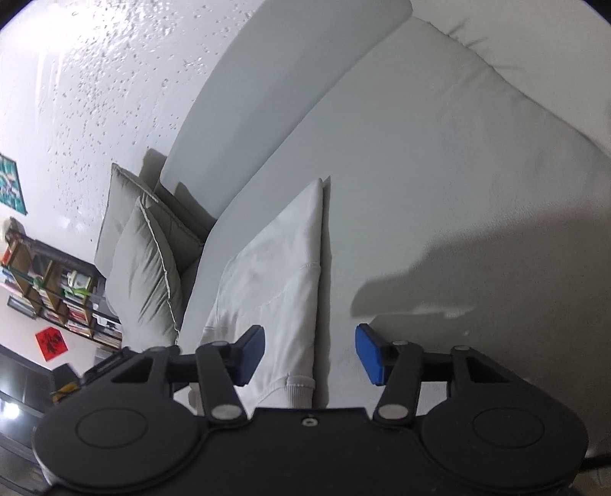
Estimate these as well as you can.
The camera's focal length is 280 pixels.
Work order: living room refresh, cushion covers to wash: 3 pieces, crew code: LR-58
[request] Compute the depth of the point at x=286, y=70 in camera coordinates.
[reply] About 491 mm.
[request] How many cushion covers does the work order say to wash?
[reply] 3 pieces
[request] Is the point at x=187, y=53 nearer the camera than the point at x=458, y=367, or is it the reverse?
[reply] The point at x=458, y=367.
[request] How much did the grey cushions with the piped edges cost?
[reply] I can't tell what the cushions cost from a photo.
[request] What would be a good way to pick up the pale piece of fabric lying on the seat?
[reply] pinch a raised fold and lift gently
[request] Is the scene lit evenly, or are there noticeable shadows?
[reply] noticeable shadows on the grey upholstery
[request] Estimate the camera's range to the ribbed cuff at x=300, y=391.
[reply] About 192 mm.
